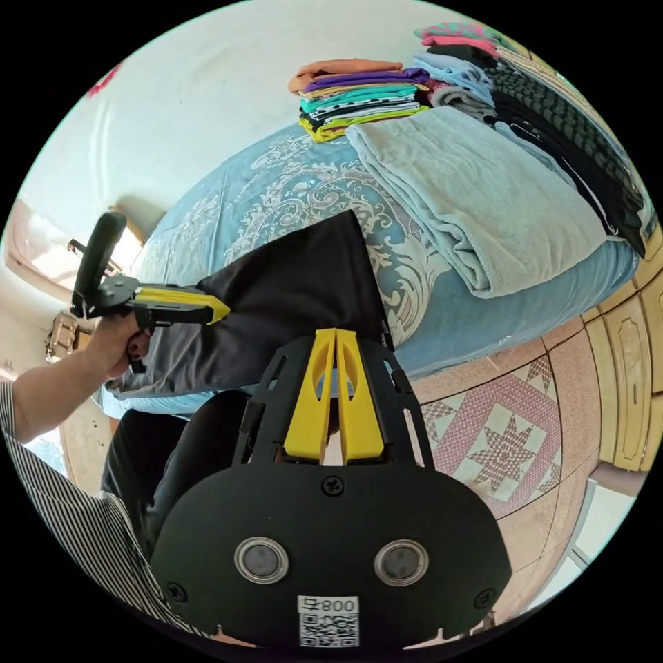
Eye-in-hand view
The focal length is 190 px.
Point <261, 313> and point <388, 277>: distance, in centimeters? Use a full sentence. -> The segment joining point <261, 313> and point <388, 277> has a length of 18.9 cm.
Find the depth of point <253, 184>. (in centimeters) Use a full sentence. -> The camera sees point <253, 184> at a depth of 45.9 cm.
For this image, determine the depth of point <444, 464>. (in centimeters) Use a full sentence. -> The depth of point <444, 464> is 69.1 cm.
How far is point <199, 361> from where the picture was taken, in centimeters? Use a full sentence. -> Point <199, 361> sits 30.3 cm from the camera.
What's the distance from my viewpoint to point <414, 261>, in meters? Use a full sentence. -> The distance from the camera to point <414, 261> is 0.235 m.
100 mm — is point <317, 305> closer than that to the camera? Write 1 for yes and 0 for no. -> 0
